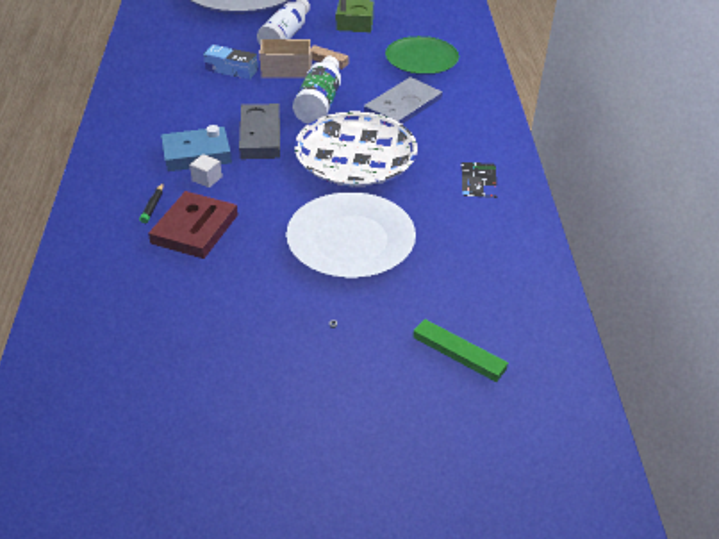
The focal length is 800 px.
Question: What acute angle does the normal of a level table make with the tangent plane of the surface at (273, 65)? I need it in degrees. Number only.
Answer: 0

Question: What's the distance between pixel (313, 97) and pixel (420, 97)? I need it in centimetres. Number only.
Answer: 19.6

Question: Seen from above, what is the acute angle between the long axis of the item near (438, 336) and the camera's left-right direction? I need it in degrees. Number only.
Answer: 36

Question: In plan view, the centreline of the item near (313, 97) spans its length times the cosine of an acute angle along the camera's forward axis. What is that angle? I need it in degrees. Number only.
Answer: 12

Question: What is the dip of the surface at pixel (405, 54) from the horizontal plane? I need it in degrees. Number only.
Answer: 2

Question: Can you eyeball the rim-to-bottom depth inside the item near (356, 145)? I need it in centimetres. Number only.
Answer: 2.2

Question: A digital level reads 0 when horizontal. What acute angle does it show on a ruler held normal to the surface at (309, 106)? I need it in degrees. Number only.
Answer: 1

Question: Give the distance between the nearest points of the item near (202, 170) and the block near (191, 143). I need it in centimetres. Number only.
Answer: 1.0

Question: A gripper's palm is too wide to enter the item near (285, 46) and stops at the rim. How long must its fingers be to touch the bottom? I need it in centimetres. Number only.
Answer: 4.4

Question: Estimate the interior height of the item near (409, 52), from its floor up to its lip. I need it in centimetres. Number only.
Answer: 0.8

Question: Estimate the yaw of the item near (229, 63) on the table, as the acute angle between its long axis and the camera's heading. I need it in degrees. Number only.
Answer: 71

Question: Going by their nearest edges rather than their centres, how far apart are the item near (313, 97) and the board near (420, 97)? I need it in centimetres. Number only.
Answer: 5.2

